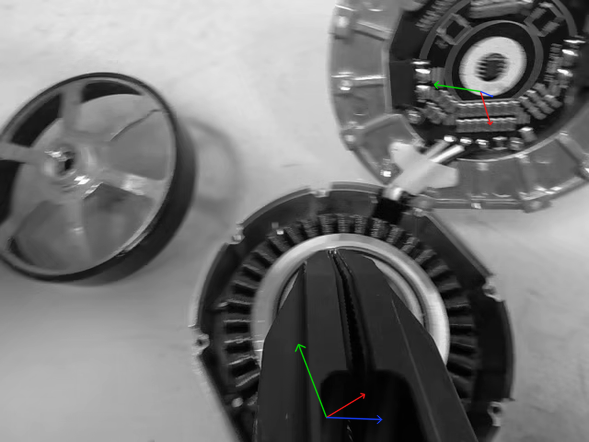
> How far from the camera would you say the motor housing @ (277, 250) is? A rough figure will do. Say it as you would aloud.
twelve centimetres
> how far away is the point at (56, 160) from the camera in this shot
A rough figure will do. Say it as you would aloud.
thirteen centimetres
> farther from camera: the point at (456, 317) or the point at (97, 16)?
the point at (97, 16)
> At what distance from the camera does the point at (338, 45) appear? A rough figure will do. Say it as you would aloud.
eleven centimetres
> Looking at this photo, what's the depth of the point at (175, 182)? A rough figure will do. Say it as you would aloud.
thirteen centimetres
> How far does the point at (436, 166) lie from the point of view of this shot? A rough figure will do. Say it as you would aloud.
twelve centimetres
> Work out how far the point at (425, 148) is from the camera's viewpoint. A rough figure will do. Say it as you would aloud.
twelve centimetres
